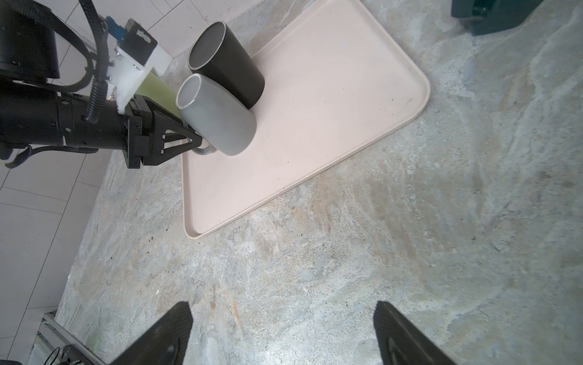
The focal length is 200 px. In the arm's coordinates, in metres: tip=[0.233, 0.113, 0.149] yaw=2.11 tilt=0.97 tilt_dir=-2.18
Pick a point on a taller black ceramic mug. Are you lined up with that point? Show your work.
Taller black ceramic mug: pixel (219, 58)
Where the gripper would land if it went straight down: (348, 298)
Offset right in the image ≈ -0.122 m
Offset up in the image ≈ 0.294 m
Image right, in the arm's axes = (cos(yaw), sin(yaw)) = (cos(2.11), sin(2.11)) = (-0.513, 0.858)
Image up, in the arm's axes = (-sin(yaw), cos(yaw)) = (-0.858, -0.513)
Move = offset right × image right + offset up × image up = -0.122 × (-0.513, 0.858) + 0.294 × (-0.858, -0.513) = (-0.190, -0.255) m
Target = tip + move = (0.233, 0.113) + (-0.190, -0.255) = (0.043, -0.142) m
Distance to move = √((-0.190)² + (-0.255)²) = 0.318 m
Lined up (within 0.02 m)? 0.318 ≥ 0.02, so no
